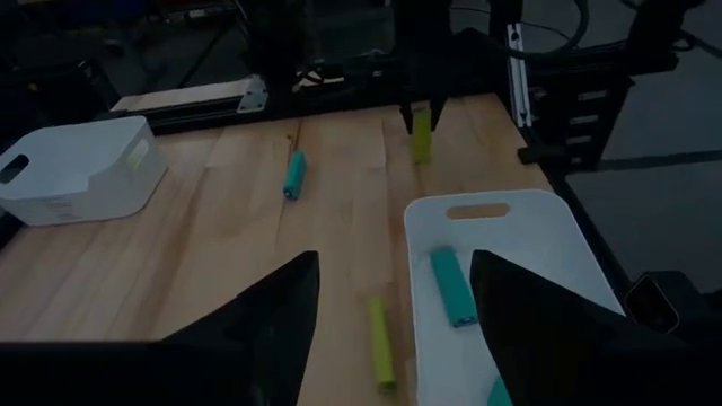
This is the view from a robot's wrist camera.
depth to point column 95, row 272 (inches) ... 17.3
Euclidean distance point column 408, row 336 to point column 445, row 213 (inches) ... 4.6
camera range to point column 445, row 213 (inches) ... 13.7
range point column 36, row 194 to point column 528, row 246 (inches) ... 23.8
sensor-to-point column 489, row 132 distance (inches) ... 21.2
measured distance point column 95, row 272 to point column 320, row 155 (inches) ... 12.8
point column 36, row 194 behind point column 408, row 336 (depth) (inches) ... 5.7
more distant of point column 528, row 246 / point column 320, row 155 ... point column 320, row 155
